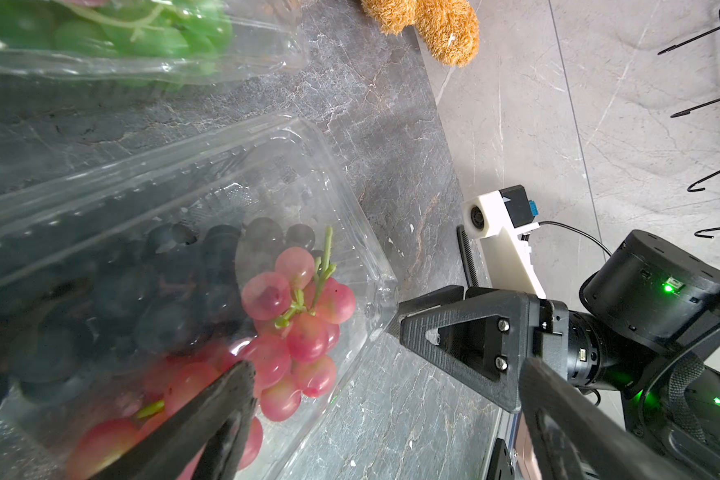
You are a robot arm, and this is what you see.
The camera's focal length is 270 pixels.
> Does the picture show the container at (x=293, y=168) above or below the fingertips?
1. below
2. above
2.
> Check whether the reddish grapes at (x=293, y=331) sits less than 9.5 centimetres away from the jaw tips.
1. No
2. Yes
2.
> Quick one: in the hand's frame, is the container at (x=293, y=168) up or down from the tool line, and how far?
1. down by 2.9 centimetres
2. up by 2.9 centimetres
2.
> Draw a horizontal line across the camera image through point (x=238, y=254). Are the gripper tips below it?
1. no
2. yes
2.
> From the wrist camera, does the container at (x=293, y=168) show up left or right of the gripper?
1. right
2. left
2.
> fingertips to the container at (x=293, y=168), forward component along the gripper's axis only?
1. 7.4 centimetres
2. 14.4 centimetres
2.
